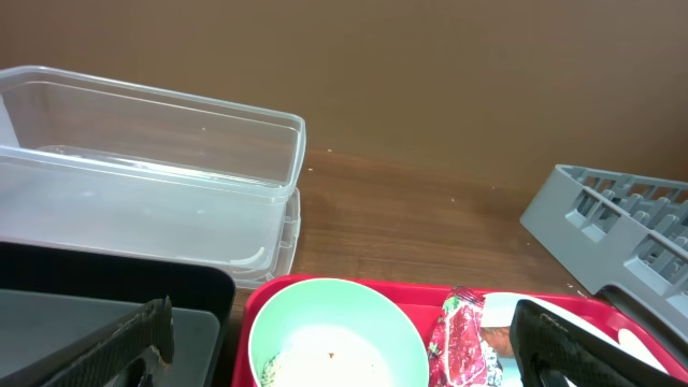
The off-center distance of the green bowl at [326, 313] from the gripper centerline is 1.4 cm left.
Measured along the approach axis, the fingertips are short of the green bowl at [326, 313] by 14.1 cm.
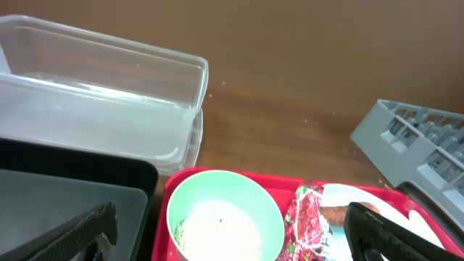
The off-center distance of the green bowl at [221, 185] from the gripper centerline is 1.3 cm left.
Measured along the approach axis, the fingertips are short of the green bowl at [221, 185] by 15.6 cm.
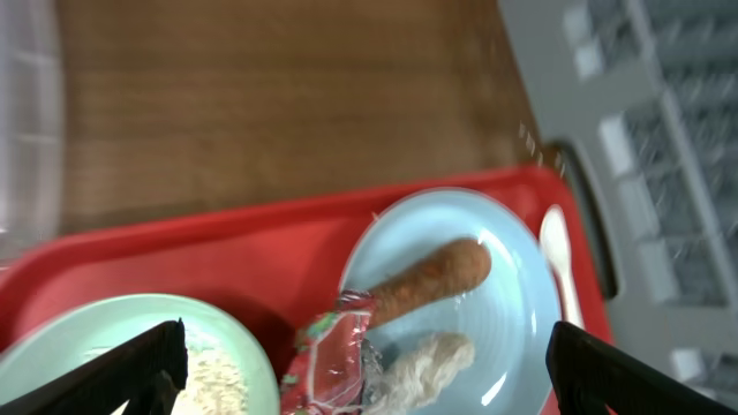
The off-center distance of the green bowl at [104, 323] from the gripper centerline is 13.1 cm left.
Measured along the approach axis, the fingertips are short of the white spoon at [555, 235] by 20.8 cm.
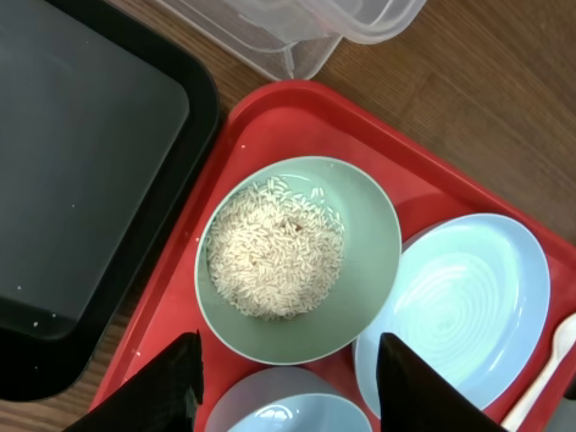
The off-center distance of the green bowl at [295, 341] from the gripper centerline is 0.3 cm right.
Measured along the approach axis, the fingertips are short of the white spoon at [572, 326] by 21.3 cm.
